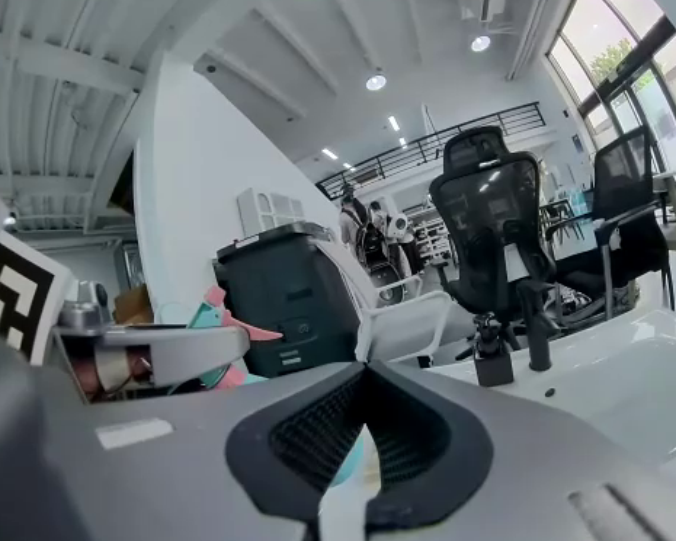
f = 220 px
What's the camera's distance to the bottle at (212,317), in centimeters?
Roughly 16 cm.

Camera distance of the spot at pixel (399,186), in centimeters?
Maybe 535 cm.

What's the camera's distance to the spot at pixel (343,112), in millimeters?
5237 mm from the camera.

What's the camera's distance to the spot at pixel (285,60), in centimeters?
The depth is 402 cm.

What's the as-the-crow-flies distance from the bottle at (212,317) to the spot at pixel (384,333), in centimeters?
They're about 75 cm apart.

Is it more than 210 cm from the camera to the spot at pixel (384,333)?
No.

